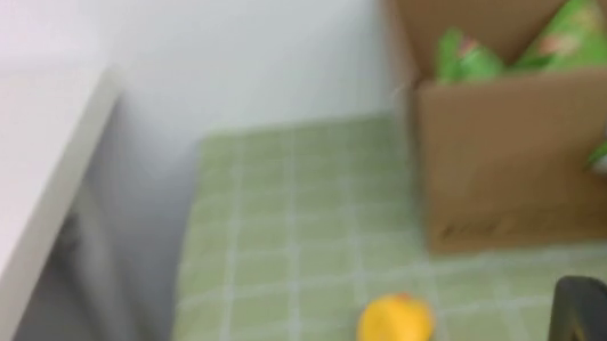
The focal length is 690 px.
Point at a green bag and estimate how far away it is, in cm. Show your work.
Position in the image: (574, 40)
Endpoints: (517, 62), (604, 24)
Size in pixels = sqrt((604 - 517)^2 + (62 - 24)^2) = 95 px
Actual size ≈ 8.4 cm
Depth = focal length * actual size / size in pixels = 690 * 8.4 / 95 = 61.0 cm
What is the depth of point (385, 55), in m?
0.668
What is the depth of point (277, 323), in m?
0.484
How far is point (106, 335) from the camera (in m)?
0.757
